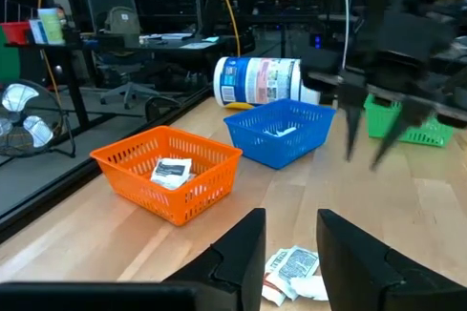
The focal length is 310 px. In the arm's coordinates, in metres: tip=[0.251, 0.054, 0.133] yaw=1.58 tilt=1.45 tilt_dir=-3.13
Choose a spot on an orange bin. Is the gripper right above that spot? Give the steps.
Orange bin: at (168, 172)
Going straight down, the gripper lands: below the image
Offset right in the image: about -0.130 m
Offset up in the image: about 0.253 m
Image right, in the arm's axes = (cos(yaw), sin(yaw)) = (cos(1.58), sin(1.58)) = (-0.009, 1.000)
Image up, in the arm's axes = (-sin(yaw), cos(yaw)) = (-1.000, -0.009)
Move = offset right * image right + offset up * image up = -0.130 * (-0.009, 1.000) + 0.253 * (-1.000, -0.009) = (-0.252, -0.132) m
New position = tip + move = (0.251, 0.054) + (-0.252, -0.132) = (-0.001, -0.078) m
Length of the move = sqrt((-0.252)^2 + (-0.132)^2) = 0.284 m
Lined up (within 0.02 m)? 0.284 >= 0.02, so no
